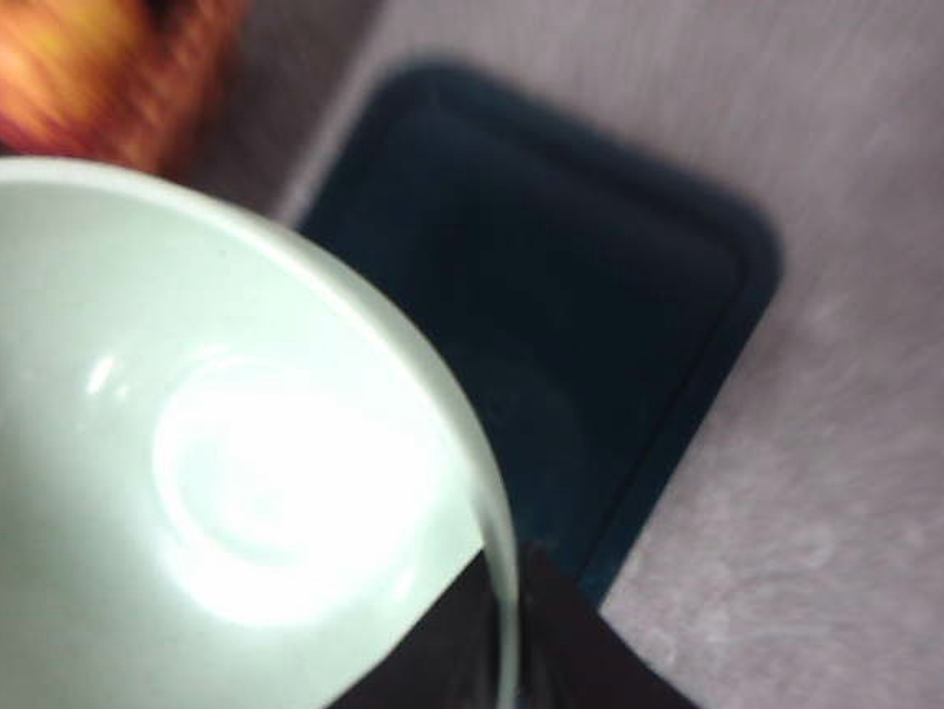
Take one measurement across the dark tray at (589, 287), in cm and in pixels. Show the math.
Actual size: about 15.4 cm
Edge pixels: (314, 205), (699, 420)
Apparent size = sqrt((699 - 314)^2 + (420 - 205)^2) = 441 px
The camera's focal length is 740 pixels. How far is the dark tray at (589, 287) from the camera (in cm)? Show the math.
Depth = focal length * actual size / apparent size = 740 * 15.4 / 441 = 25.8 cm
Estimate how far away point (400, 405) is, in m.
0.14
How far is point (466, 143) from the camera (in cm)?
26.0
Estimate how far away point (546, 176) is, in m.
0.26
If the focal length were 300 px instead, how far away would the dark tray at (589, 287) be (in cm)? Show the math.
Depth = focal length * actual size / apparent size = 300 * 15.4 / 441 = 10.5 cm
